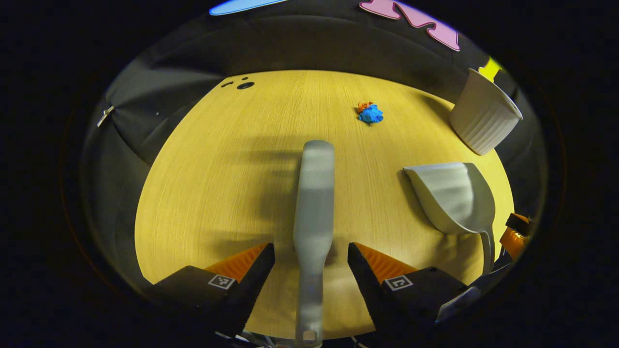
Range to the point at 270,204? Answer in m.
0.184 meters.
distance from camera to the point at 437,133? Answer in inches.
10.9 inches.
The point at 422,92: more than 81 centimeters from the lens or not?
No.
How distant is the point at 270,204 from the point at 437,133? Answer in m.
0.417 meters.
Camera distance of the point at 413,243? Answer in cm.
16.0 centimeters.
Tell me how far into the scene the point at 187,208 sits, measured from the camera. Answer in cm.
17.0 centimeters.
